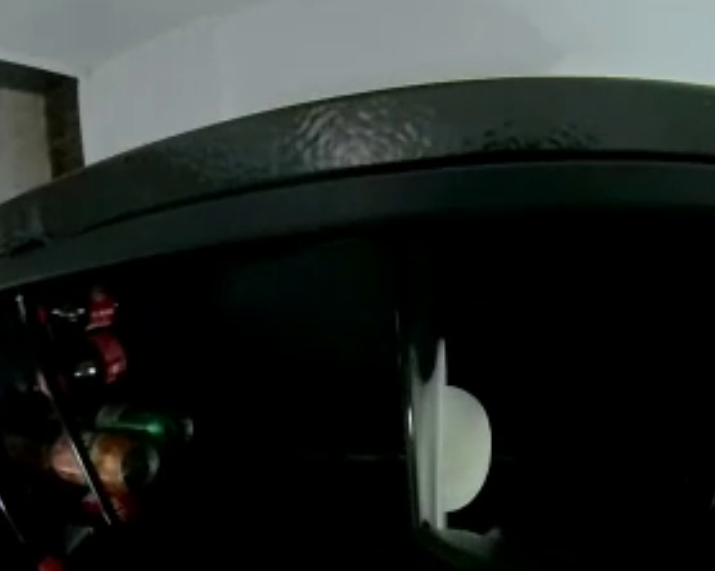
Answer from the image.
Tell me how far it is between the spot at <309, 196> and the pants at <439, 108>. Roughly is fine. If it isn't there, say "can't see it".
can't see it
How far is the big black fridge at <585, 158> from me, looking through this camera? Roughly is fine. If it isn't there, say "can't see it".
8 centimeters.
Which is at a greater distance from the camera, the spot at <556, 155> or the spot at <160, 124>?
The spot at <160, 124>.
